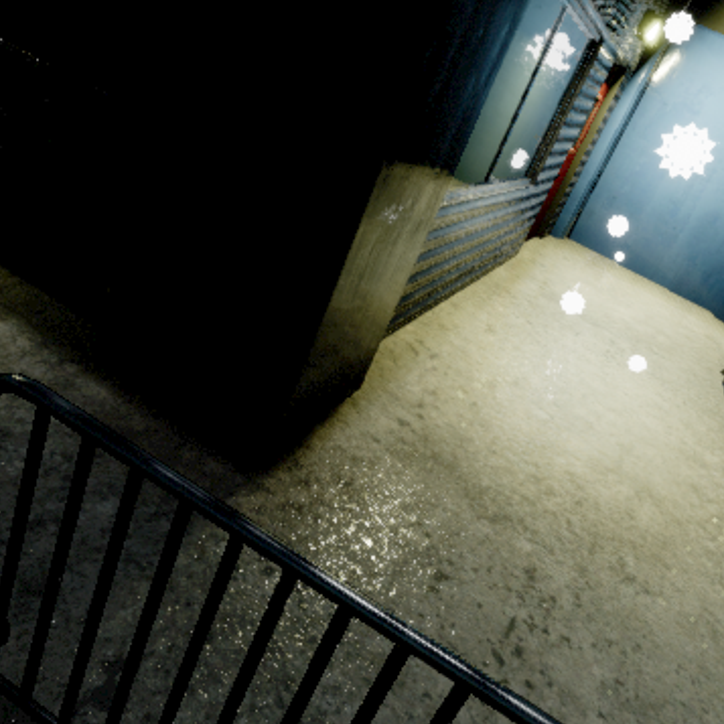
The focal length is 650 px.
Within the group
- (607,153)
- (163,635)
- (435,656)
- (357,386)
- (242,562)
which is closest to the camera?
(435,656)

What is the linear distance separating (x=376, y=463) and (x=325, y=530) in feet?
1.89

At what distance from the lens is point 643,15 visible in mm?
6868

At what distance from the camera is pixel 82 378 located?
3037 millimetres

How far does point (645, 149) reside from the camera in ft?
30.2

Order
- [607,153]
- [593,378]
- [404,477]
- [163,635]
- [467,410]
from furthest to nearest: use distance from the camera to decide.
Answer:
[607,153] → [593,378] → [467,410] → [404,477] → [163,635]

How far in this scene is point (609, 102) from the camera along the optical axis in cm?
817

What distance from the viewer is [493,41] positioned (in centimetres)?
263

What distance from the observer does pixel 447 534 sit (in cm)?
296

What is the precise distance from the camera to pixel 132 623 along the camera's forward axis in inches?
84.0

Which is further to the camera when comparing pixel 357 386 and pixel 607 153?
pixel 607 153

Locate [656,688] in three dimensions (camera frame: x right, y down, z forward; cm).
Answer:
(121, 133, 257)

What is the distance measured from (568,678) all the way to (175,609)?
1.47 metres

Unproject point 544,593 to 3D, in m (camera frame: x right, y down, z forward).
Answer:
(0.82, 1.02, 2.84)

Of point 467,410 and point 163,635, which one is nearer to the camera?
point 163,635

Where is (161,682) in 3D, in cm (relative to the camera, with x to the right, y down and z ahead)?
(-56, 91, 200)

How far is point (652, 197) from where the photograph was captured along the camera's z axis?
937 cm

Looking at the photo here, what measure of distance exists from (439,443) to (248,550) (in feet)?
4.53

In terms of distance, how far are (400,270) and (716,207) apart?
7.96 m

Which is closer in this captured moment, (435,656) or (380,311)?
(435,656)

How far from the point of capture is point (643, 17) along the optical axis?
6.87 m

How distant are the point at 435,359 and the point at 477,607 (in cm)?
208

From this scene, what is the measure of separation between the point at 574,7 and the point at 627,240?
5935 mm
